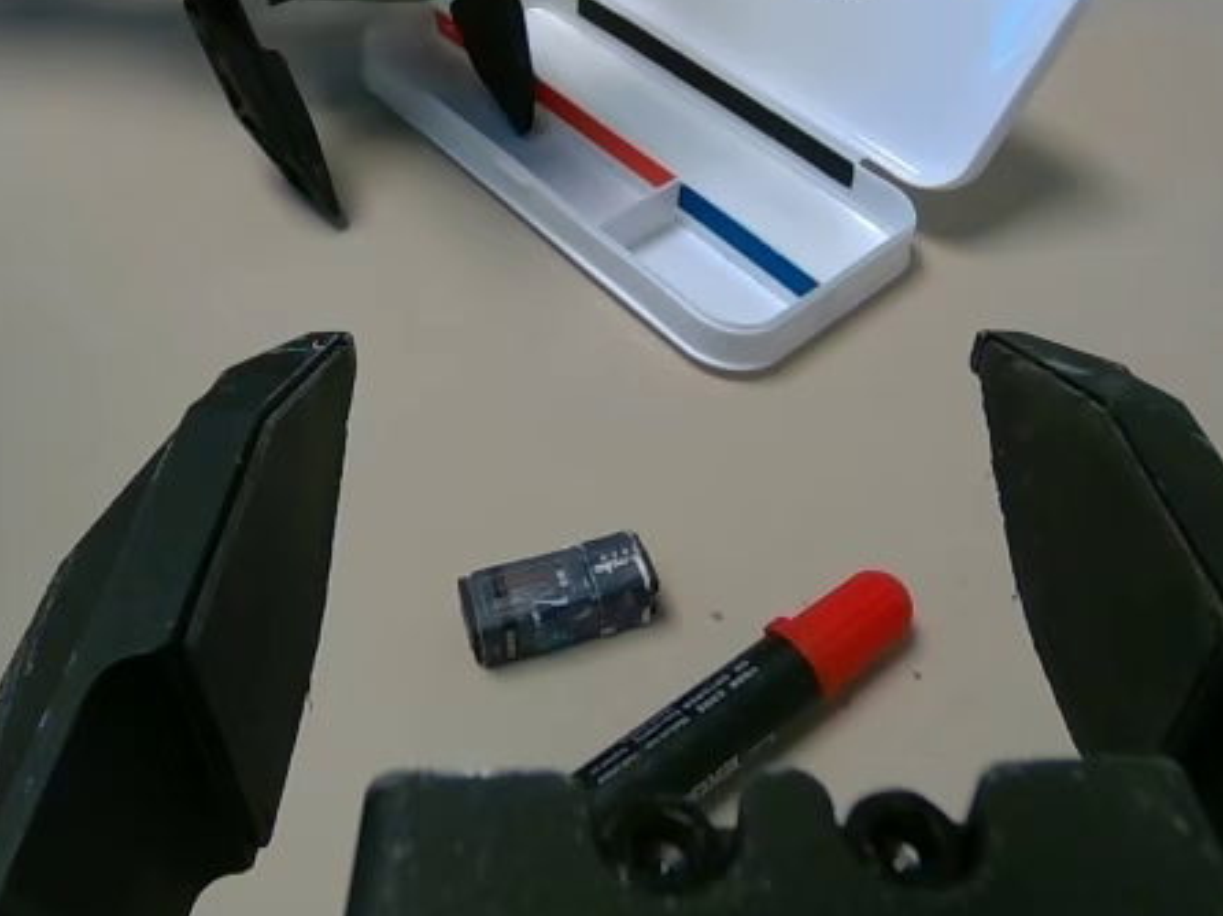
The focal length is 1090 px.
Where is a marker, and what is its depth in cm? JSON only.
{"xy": [810, 654], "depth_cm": 22.8}
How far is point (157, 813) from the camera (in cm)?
7.9
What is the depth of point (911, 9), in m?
0.340
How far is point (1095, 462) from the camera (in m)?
0.096
